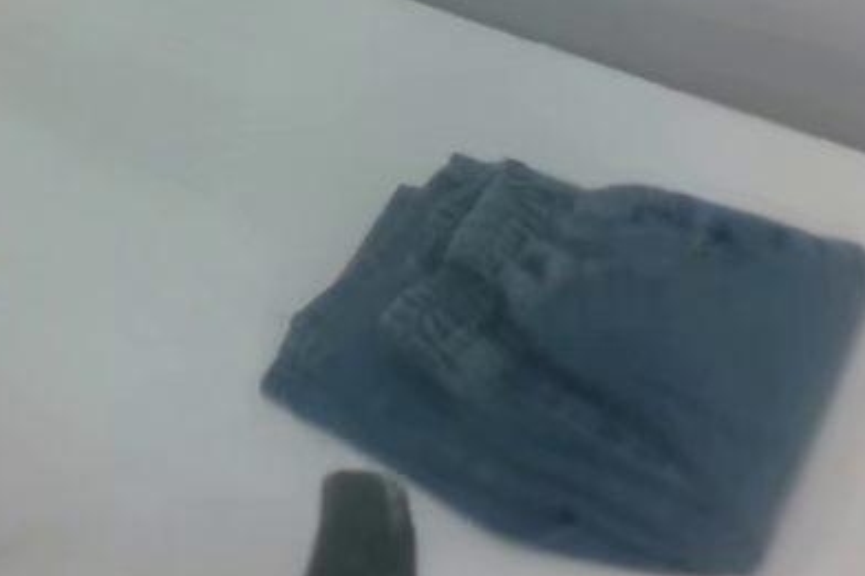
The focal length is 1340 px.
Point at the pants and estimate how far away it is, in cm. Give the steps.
Position in the image: (588, 360)
Endpoints: (325, 290), (815, 430)
Size in the image = sqrt((815 - 325)^2 + (430 - 290)^2) = 510 px
True size ≈ 26.5 cm
Distance from the camera = focal length * true size / size in the image = 1340 * 26.5 / 510 = 69.6 cm
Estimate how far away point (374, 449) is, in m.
0.705
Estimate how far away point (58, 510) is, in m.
0.697
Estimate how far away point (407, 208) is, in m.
0.812
